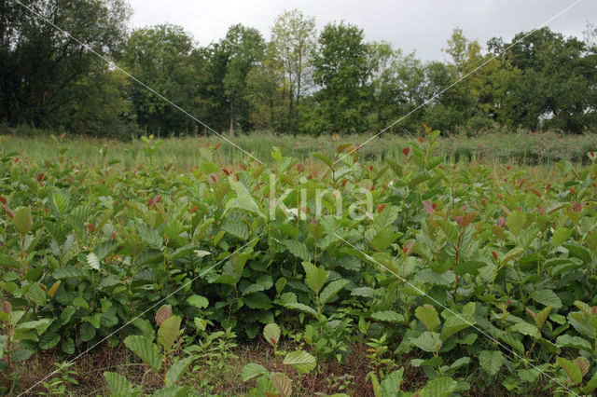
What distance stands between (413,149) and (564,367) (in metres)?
1.46

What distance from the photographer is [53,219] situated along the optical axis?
2072 mm

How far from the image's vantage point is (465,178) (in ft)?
8.85

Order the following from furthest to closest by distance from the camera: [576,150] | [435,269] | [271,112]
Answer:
[271,112]
[576,150]
[435,269]

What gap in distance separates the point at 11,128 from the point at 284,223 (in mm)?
24464

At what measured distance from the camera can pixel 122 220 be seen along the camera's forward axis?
11.0 ft

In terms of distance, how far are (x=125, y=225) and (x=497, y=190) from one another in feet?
13.0

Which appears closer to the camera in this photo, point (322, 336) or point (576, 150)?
point (322, 336)

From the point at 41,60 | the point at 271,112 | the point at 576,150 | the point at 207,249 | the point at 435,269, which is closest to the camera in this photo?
the point at 435,269

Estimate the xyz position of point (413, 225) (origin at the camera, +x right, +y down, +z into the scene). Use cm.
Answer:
(73, 17, 251)

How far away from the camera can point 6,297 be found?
88.6 inches

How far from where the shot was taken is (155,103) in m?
40.6

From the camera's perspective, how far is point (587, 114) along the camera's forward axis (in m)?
24.7

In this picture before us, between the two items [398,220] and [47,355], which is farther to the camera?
[398,220]

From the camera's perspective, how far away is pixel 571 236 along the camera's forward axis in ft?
6.92

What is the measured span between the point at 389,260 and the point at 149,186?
256cm

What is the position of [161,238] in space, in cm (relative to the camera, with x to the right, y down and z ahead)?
(-62, 18, 179)

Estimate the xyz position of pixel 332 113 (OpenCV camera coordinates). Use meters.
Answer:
(2.10, -5.28, 24.55)

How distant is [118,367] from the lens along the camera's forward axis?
1.72 m

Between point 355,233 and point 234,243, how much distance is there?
0.62 m

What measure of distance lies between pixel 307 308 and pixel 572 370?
916mm

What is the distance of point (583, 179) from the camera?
2.65m
